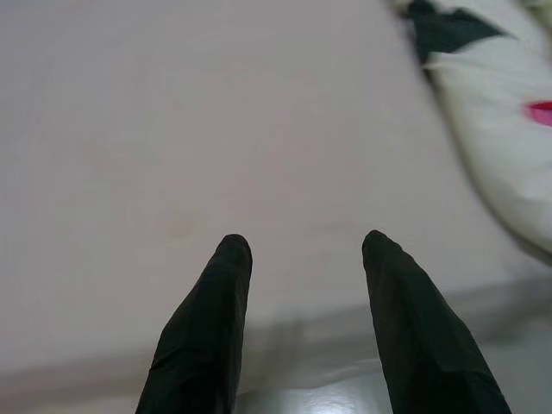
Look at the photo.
depth at the spot at pixel column 454, row 216: 35.8 centimetres.
Distance (the spot at pixel column 454, row 216, the spot at pixel column 268, row 222): 18.9 centimetres.
which nearer the spot at pixel column 435, row 301 vs the spot at pixel column 172, row 222: The spot at pixel column 435, row 301.
the spot at pixel column 193, row 216 vs the spot at pixel column 438, row 109 farther: The spot at pixel column 438, row 109.
the spot at pixel column 321, row 204 camera distance: 37.1 centimetres.
3D distance between the spot at pixel column 435, row 301 and the spot at pixel column 321, row 204: 30.1 centimetres.
